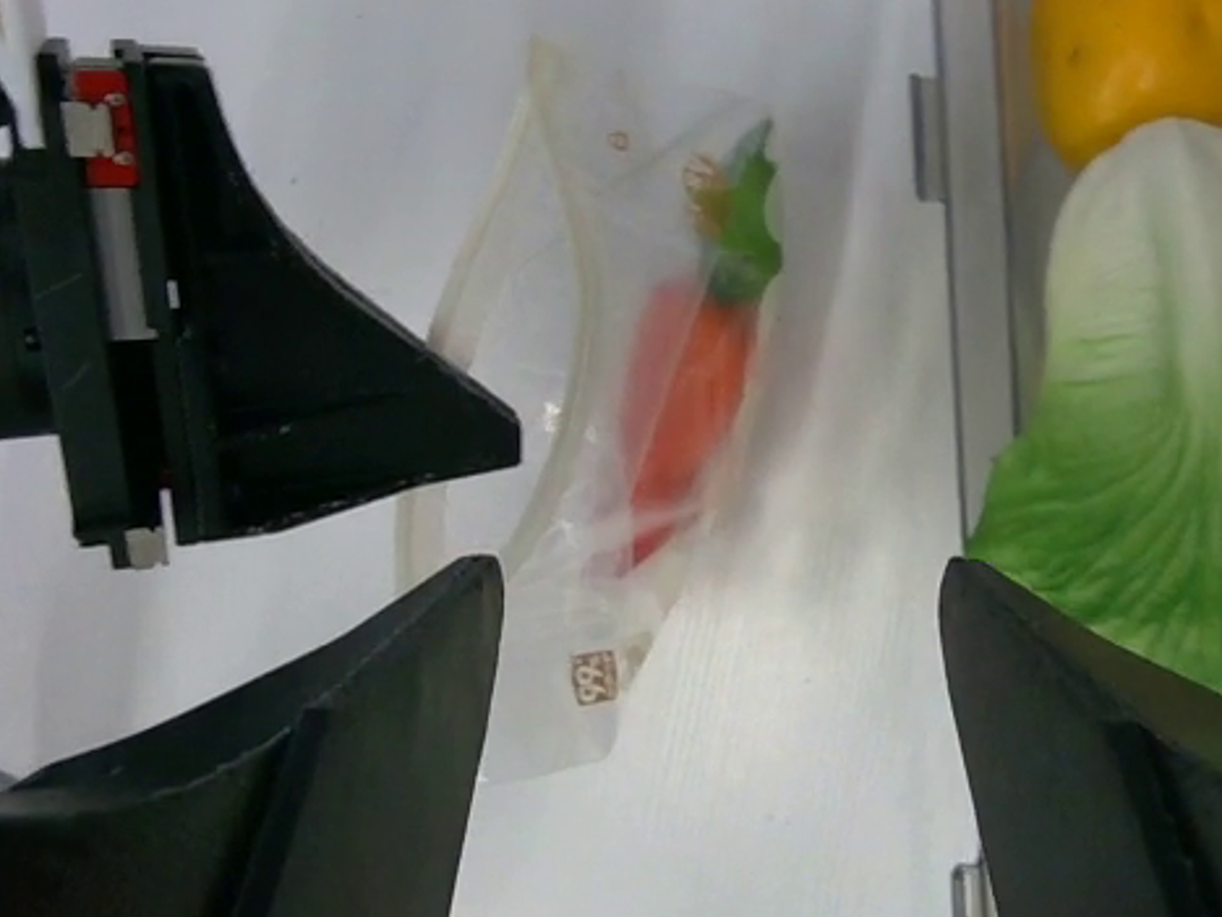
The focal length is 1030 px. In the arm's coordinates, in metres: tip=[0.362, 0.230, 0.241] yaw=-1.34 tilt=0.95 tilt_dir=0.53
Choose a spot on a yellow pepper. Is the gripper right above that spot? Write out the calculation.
Yellow pepper: at (1150, 6)
Where the gripper would land: (977, 512)
Gap right in the picture ≈ 0.060 m
Gap up in the picture ≈ 0.141 m
Picture right, in the arm's axes = (cos(yaw), sin(yaw)) = (cos(-1.34), sin(-1.34)) = (0.229, -0.973)
Picture up, in the arm's axes = (-sin(yaw), cos(yaw)) = (0.973, 0.229)
Move = gap right * picture right + gap up * picture up = 0.060 * (0.229, -0.973) + 0.141 * (0.973, 0.229) = (0.151, -0.026) m
Goal = tip + move = (0.362, 0.230) + (0.151, -0.026) = (0.513, 0.204) m
Length of the move = sqrt(0.151^2 + (-0.026)^2) = 0.153 m
Lined up (within 0.02 m)? 0.153 >= 0.02, so no
